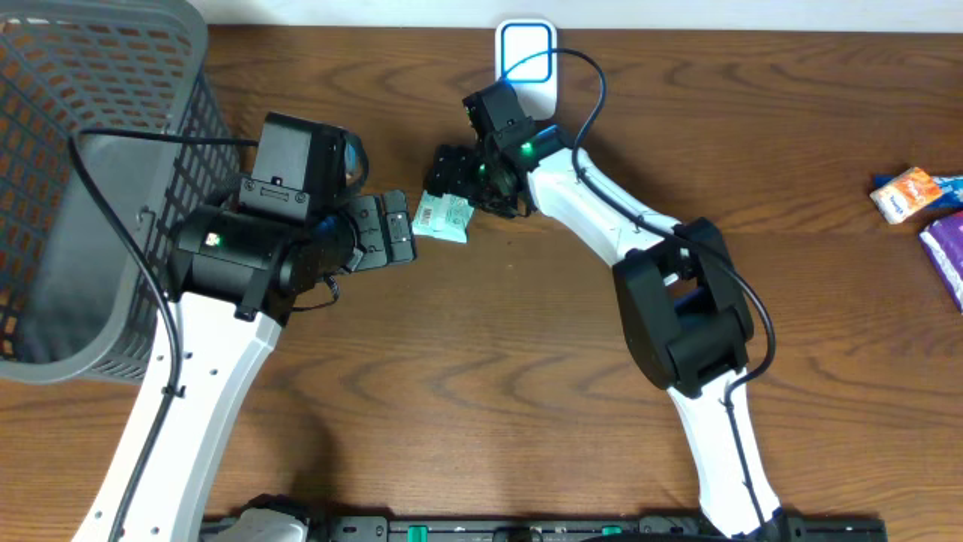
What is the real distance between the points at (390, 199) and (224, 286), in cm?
22.6
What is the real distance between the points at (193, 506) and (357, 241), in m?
0.26
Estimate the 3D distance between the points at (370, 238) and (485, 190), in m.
0.27
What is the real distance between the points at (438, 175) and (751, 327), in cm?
44.2
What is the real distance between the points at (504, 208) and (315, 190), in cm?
42.2
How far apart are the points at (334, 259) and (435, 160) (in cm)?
35.0
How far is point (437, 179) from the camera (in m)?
0.88
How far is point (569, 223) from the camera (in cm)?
67.5
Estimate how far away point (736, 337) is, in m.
0.58
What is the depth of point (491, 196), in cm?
85.5
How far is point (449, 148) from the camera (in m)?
0.89
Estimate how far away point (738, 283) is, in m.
0.57
